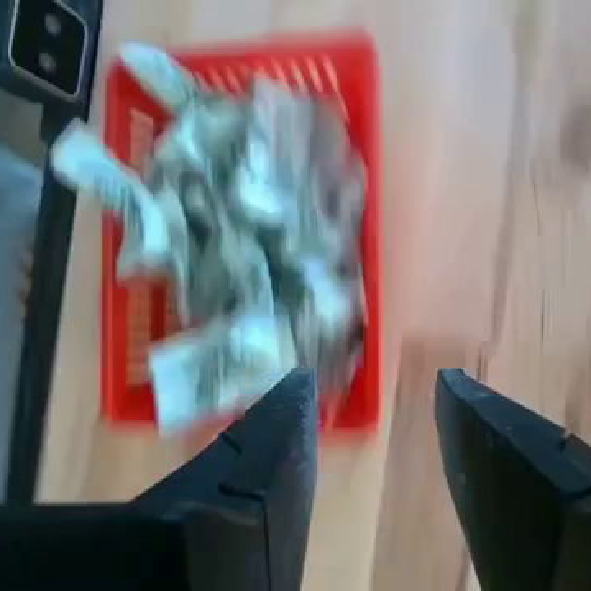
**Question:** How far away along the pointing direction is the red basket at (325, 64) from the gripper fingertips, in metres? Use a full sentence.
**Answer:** The forward offset of the red basket at (325, 64) from the gripper's fingertips along the approach axis is 0.127 metres.

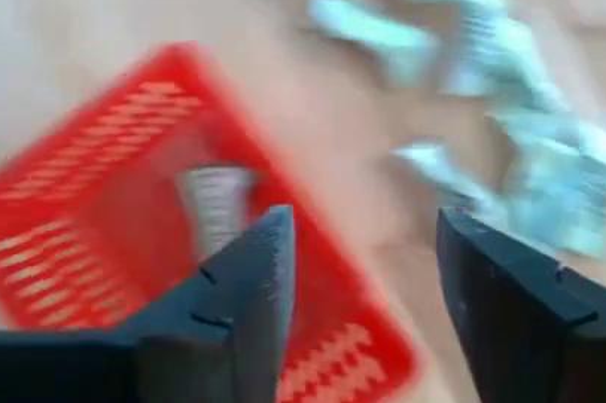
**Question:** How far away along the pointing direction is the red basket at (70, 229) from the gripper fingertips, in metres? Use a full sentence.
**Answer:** The forward offset of the red basket at (70, 229) from the gripper's fingertips along the approach axis is 0.095 metres.

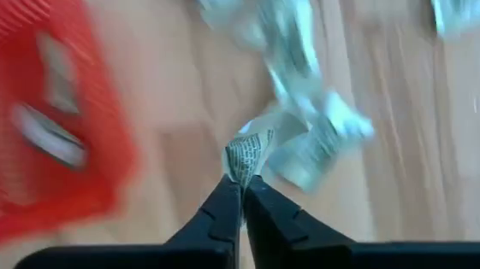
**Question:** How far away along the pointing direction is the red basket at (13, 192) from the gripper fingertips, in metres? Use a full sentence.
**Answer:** The forward offset of the red basket at (13, 192) from the gripper's fingertips along the approach axis is 0.071 metres.

